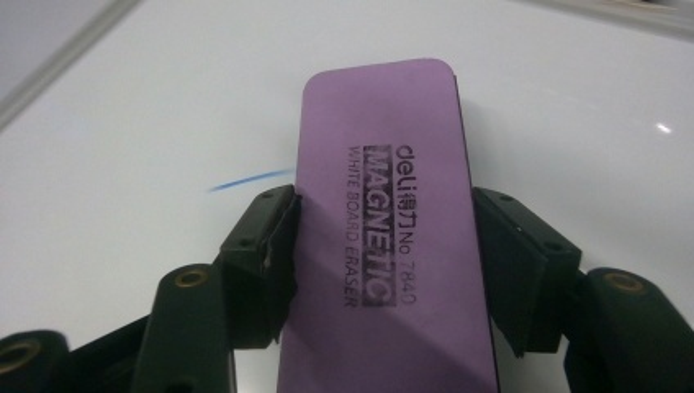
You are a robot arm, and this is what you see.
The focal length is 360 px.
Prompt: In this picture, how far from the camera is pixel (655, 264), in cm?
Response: 10.6 centimeters

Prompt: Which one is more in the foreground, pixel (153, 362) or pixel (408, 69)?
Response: pixel (153, 362)

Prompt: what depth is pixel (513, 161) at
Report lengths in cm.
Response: 12.7 centimeters

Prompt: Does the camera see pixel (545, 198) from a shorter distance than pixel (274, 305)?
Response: no

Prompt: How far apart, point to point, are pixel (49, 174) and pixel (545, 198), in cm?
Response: 21.5 centimeters

